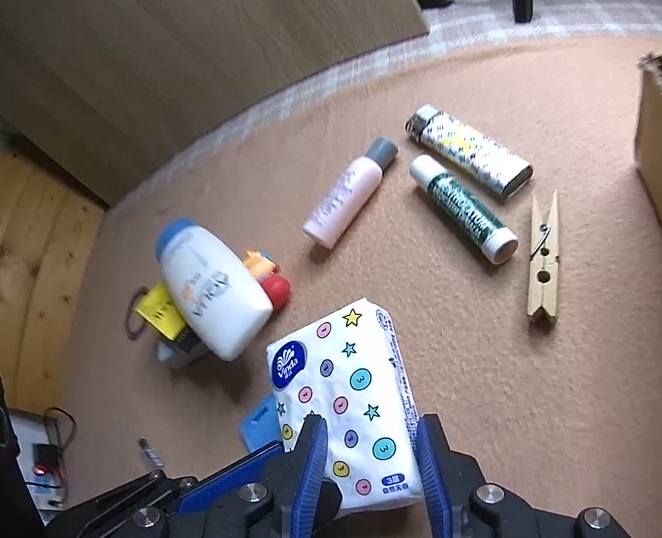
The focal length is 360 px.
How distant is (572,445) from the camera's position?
99 mm

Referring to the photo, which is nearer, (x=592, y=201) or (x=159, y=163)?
(x=592, y=201)

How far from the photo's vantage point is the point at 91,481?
0.298m

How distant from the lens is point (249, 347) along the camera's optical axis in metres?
0.210

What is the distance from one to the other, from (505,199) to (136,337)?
0.325 meters

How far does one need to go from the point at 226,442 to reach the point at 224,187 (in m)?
0.208

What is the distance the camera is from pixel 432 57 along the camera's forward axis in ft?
0.758

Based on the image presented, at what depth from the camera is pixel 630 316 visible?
0.104 metres

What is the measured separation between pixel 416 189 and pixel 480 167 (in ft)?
0.125

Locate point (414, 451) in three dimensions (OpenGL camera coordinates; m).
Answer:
(0.026, -0.058, -0.102)

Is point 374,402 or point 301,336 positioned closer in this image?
point 374,402

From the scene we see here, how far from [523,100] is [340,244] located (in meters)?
0.138

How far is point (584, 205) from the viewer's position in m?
0.131

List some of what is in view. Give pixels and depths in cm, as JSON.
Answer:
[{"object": "wooden clothespin", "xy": [544, 258], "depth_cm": 12.4}, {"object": "green stick", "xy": [462, 208], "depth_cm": 15.0}, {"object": "lighter", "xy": [471, 153], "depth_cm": 16.4}, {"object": "white Vinda tissue pack", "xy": [354, 400], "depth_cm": 11.6}, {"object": "pink tube", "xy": [349, 191], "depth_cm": 19.0}, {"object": "white lotion bottle", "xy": [212, 290], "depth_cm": 17.9}]

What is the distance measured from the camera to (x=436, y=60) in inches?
8.88

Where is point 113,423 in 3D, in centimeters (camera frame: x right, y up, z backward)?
(-22.6, -14.3, -29.1)

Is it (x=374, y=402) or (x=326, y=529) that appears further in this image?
(x=326, y=529)

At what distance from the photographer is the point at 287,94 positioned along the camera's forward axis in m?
0.321
